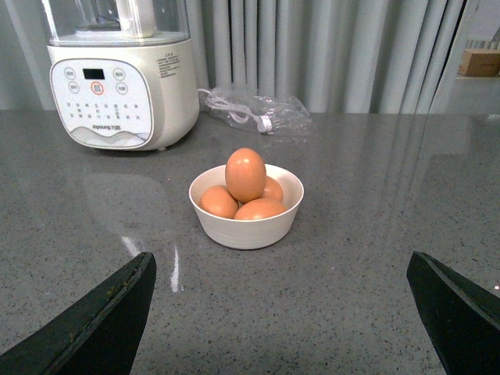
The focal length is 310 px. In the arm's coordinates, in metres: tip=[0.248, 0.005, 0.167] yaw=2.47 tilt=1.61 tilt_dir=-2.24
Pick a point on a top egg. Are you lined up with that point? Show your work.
Top egg: pixel (246, 174)
Where the gripper would land if lowered vertically: below the picture
Gap right in the picture ≈ -0.015 m
Gap up in the picture ≈ 0.195 m
Picture right, in the arm's axes = (cos(yaw), sin(yaw)) = (cos(2.47), sin(2.47)) = (-0.783, 0.622)
Picture up, in the arm's axes = (-sin(yaw), cos(yaw)) = (-0.622, -0.783)
Move = gap right * picture right + gap up * picture up = -0.015 * (-0.783, 0.622) + 0.195 * (-0.622, -0.783) = (-0.110, -0.162) m
New position = tip + move = (0.248, 0.005) + (-0.110, -0.162) = (0.138, -0.157) m
Length of the move = sqrt((-0.110)^2 + (-0.162)^2) = 0.196 m
Lined up (within 0.02 m)? 0.196 >= 0.02, so no
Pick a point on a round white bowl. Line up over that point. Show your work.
Round white bowl: pixel (246, 230)
Where the gripper would land if lowered vertically: below the picture
Gap right in the picture ≈ -0.016 m
Gap up in the picture ≈ 0.155 m
Picture right, in the arm's axes = (cos(yaw), sin(yaw)) = (cos(2.47), sin(2.47)) = (-0.783, 0.622)
Picture up, in the arm's axes = (-sin(yaw), cos(yaw)) = (-0.622, -0.783)
Move = gap right * picture right + gap up * picture up = -0.016 * (-0.783, 0.622) + 0.155 * (-0.622, -0.783) = (-0.084, -0.131) m
New position = tip + move = (0.248, 0.005) + (-0.084, -0.131) = (0.164, -0.126) m
Length of the move = sqrt((-0.084)^2 + (-0.131)^2) = 0.156 m
Lined up before the move (within 0.02 m)? 0.156 >= 0.02, so no
